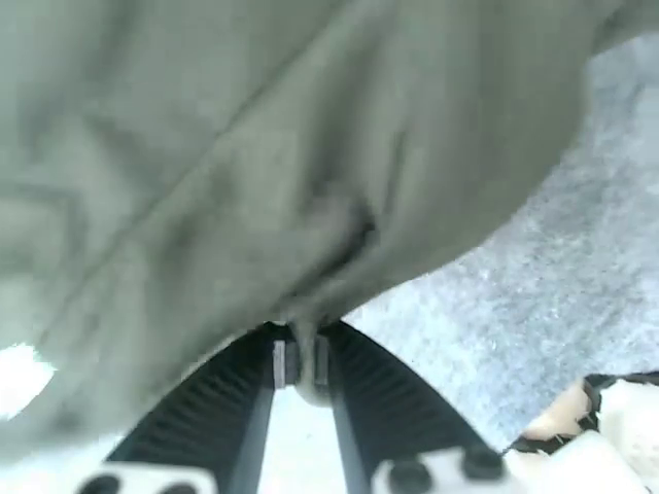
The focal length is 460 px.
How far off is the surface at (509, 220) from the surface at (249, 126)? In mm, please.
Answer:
From the surface at (249, 126) to the surface at (509, 220) it is 88 millimetres.
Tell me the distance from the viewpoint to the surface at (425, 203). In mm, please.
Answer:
The estimated depth of the surface at (425, 203) from the camera is 142 millimetres.
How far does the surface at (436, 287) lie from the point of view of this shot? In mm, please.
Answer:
In this image, the depth of the surface at (436, 287) is roughly 161 millimetres.
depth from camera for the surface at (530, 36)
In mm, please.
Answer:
From the viewpoint of this photo, the surface at (530, 36) is 123 millimetres away.
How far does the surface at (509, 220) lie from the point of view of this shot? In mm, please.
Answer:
As far as I can tell, the surface at (509, 220) is 152 millimetres from the camera.
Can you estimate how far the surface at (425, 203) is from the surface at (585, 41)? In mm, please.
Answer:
The segment joining the surface at (585, 41) and the surface at (425, 203) has a length of 60 millimetres.
